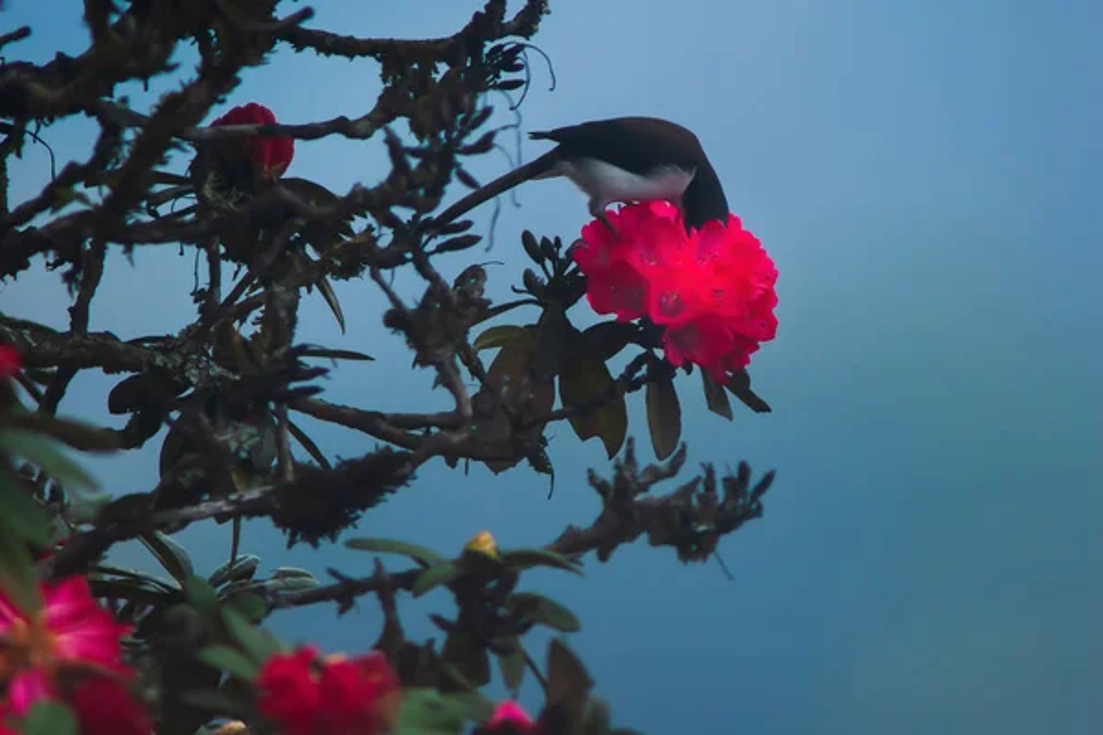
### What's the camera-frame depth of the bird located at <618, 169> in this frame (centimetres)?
120.6

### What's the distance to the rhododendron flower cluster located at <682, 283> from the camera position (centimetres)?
113.2

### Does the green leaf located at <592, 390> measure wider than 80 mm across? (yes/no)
no

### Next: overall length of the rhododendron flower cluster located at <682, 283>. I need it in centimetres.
12.5

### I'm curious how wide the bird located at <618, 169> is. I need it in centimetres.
6.8

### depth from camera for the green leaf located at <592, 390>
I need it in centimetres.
116.7

